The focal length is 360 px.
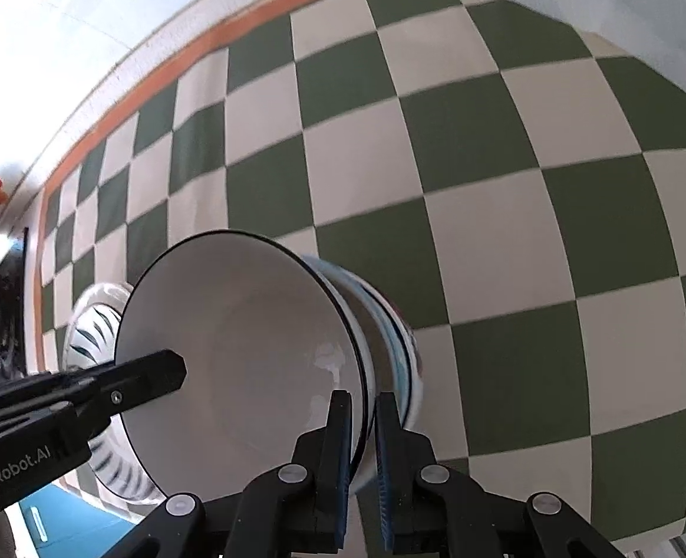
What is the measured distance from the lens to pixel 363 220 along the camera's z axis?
23.2 centimetres

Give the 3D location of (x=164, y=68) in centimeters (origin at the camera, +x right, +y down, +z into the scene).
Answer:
(-23.0, -27.3, 37.0)

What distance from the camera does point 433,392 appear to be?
20.0cm

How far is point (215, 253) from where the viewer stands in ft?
0.439

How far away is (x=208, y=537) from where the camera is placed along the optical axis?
0.192 ft

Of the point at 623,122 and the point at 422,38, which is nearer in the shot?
the point at 623,122

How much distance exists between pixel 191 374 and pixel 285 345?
48mm

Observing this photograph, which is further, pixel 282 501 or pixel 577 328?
pixel 577 328

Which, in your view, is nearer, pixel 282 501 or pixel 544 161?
pixel 282 501

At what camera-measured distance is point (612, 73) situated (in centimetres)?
17.2

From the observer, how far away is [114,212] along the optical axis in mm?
361

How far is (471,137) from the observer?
21.0 centimetres

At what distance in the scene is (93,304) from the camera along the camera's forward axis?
28.3cm

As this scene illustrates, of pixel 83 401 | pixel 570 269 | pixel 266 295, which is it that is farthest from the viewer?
pixel 570 269

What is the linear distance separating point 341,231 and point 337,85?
0.400ft

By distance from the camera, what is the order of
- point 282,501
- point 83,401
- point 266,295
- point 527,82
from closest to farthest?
point 282,501
point 83,401
point 266,295
point 527,82

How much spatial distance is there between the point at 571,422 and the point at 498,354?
6.1 centimetres

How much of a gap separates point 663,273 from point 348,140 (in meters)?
0.225

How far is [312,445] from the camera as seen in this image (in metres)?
0.089

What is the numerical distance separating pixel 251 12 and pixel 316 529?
447 millimetres

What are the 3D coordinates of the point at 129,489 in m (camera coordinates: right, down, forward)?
(-0.202, 0.188, 0.254)

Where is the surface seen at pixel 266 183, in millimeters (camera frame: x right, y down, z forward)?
(-58, -73, 269)

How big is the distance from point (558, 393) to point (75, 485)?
61.7cm
